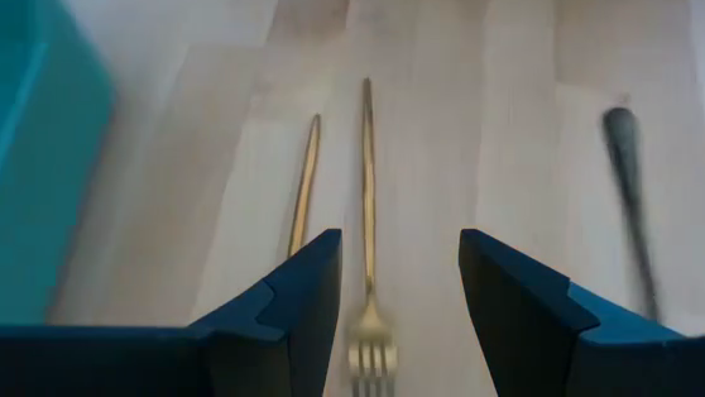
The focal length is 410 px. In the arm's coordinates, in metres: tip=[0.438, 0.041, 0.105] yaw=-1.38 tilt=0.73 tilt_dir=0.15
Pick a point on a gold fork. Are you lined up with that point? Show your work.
Gold fork: at (368, 195)
Going straight down, the gripper lands at: (375, 289)
Error right in the picture ≈ -0.003 m
Error up in the picture ≈ 0.051 m
Picture right, in the arm's axes = (cos(yaw), sin(yaw)) = (cos(-1.38), sin(-1.38)) = (0.190, -0.982)
Picture up, in the arm's axes = (-sin(yaw), cos(yaw)) = (0.982, 0.190)
Move = error right · picture right + error up · picture up = -0.003 · (0.190, -0.982) + 0.051 · (0.982, 0.190) = (0.050, 0.013) m
Target = tip + move = (0.438, 0.041) + (0.050, 0.013) = (0.488, 0.054) m
Distance to move = √(0.050² + 0.013²) = 0.052 m
Lined up (within 0.02 m)? 0.052 ≥ 0.02, so no
